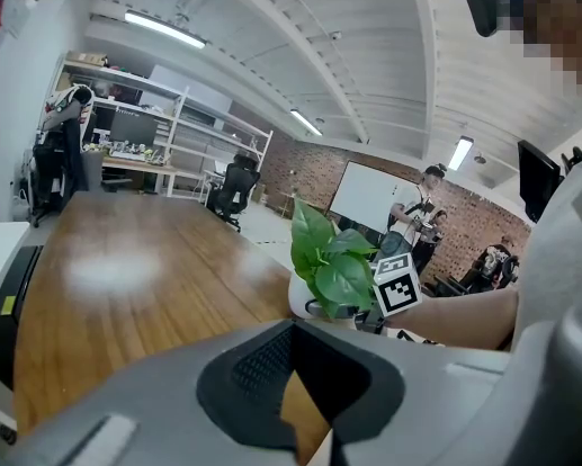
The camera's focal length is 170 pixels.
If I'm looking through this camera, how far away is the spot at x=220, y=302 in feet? 1.0
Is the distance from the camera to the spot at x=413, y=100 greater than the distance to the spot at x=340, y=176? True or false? False.
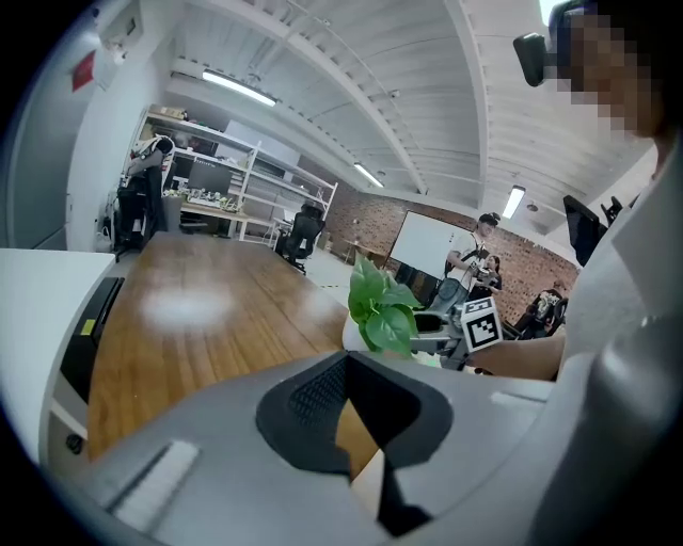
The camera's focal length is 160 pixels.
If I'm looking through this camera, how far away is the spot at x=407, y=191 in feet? 13.6
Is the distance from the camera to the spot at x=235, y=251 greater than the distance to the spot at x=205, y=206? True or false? False.
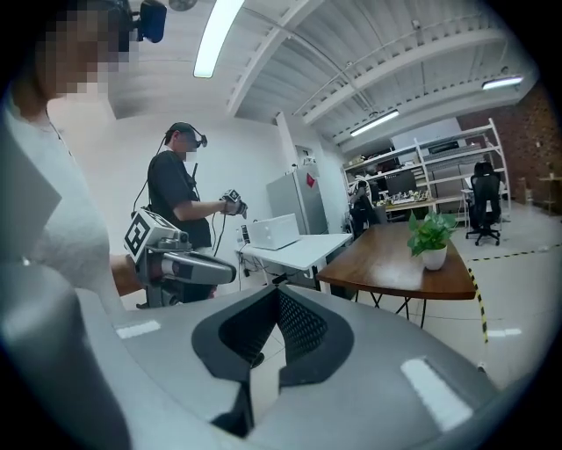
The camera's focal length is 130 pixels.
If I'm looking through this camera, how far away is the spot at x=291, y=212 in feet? 5.4
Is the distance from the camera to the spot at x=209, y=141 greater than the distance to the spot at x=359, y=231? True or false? False.
